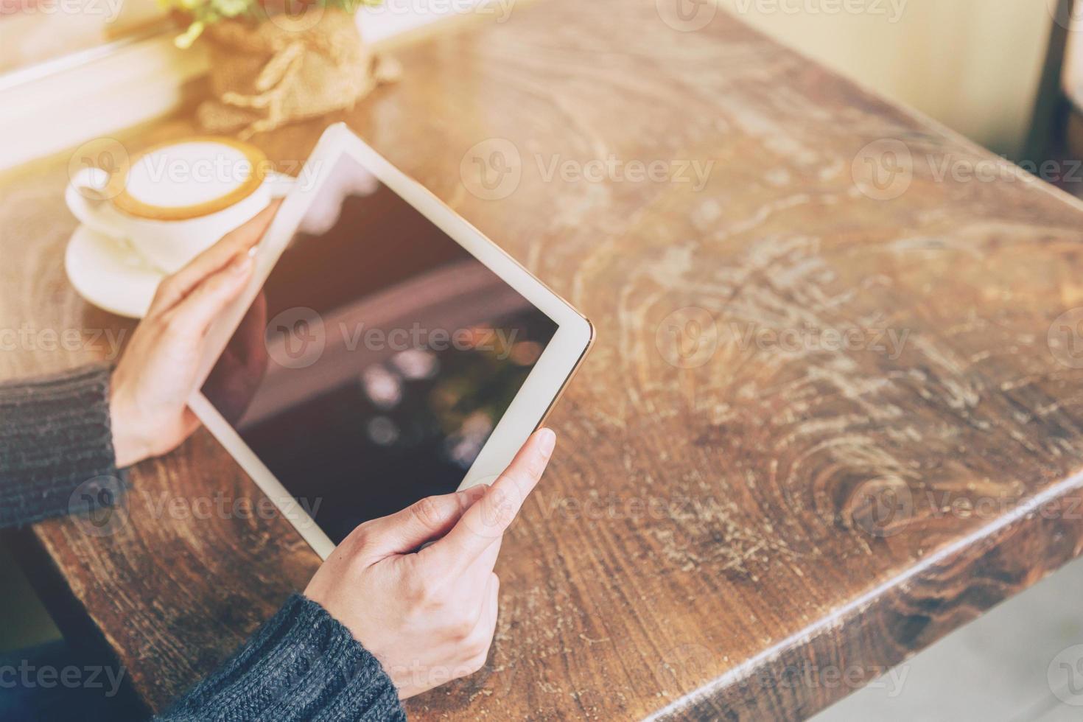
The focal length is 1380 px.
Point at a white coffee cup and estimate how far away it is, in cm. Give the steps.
Location: (177, 197)
Endpoints: (75, 214), (287, 177)
Apparent size = sqrt((287 - 75)^2 + (214 - 177)^2) = 215 px
True size: about 12.5 cm
Distance from the camera = focal length * true size / apparent size = 1380 * 12.5 / 215 = 80.2 cm
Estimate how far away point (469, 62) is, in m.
1.033
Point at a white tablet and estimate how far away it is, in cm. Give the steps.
Location: (380, 348)
Endpoints: (286, 518), (455, 216)
Apparent size = sqrt((455 - 286)^2 + (518 - 216)^2) = 346 px
True size: about 16.8 cm
Distance from the camera = focal length * true size / apparent size = 1380 * 16.8 / 346 = 67.0 cm
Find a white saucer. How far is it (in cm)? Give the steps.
Location: (110, 274)
Endpoints: (68, 242), (149, 304)
Apparent size = sqrt((149 - 68)^2 + (304 - 242)^2) = 102 px
True size: about 6.1 cm
Distance from the camera = focal length * true size / apparent size = 1380 * 6.1 / 102 = 82.5 cm
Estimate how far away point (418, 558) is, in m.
0.605
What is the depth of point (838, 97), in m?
0.977
